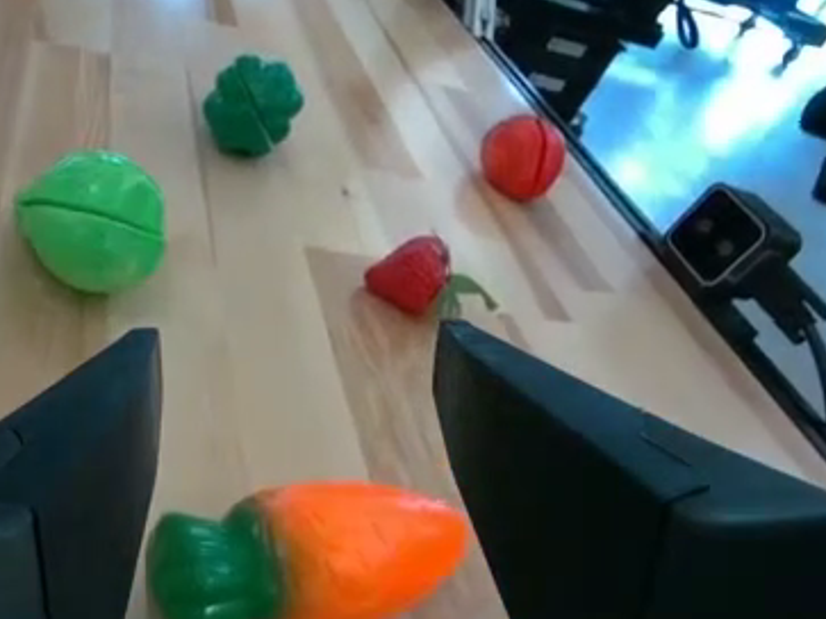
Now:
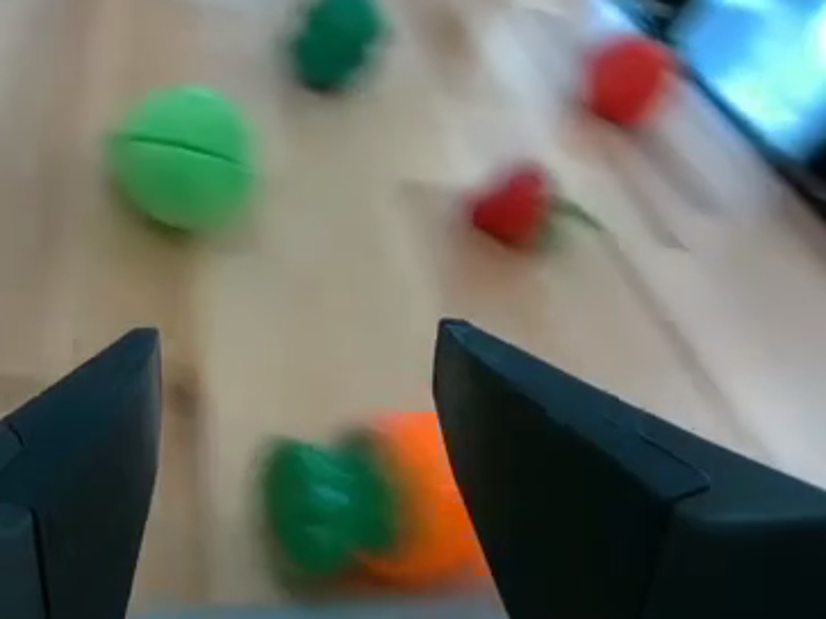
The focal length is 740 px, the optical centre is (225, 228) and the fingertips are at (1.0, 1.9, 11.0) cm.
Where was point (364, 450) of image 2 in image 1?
[255, 526]
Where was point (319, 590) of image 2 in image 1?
out of view
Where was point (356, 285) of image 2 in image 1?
[261, 353]
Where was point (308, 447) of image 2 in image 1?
[197, 524]
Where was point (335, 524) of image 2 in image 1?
[222, 603]
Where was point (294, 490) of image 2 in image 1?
[180, 570]
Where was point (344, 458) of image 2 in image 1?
[233, 534]
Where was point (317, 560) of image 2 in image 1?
out of view
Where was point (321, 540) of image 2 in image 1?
out of view
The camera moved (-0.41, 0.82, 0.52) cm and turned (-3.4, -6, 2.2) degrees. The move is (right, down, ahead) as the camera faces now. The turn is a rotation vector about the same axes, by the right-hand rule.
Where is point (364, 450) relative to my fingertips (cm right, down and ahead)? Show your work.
In image 1: (255, 526)
Lens distortion: small
With the camera's turn undone = (255, 526) rotated by (3.4, 6, -2.2) degrees = (342, 476)
Parallax in y = 476 - 450 = 26 px
Pixels from centre = 476 - 228 = 248 px
Depth = (focal length * move down - pixels from centre * move ahead) / parallax = (740 * 0.82 - 248 * 0.52) / 26 = (606.8 - 128.96) / 26 = 477.84 / 26 = 18.4 cm
Right of the camera = (x - centre x) * depth / focal length = (364 - 225) * 18.4 / 740 = 3.5 cm
Down from the camera = (y - centre y) * depth / focal length = (450 - 228) * 18.4 / 740 = 5.5 cm
Offset = (right, down, depth) - fingertips = (3.5, 5.5, 18.4) - (1.0, 1.9, 11.0) = (2.5, 3.6, 7.4) cm
Is that point where the fingertips would close? no
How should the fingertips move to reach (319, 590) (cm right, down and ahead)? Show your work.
In image 1: out of view, so can't triangulate
Depth by eye ≈ 18.1 cm
Right of the camera = (x - centre x) * depth / focal length = (319 - 225) * 18.1 / 740 = 2.3 cm
Down from the camera = (y - centre y) * depth / focal length = (590 - 228) * 18.1 / 740 = 8.9 cm
Offset = (right, down, depth) - fingertips = (2.3, 8.9, 18.1) - (1.0, 1.9, 11.0) = (1.3, 7.0, 7.1) cm
Is that point where the fingertips would close? no
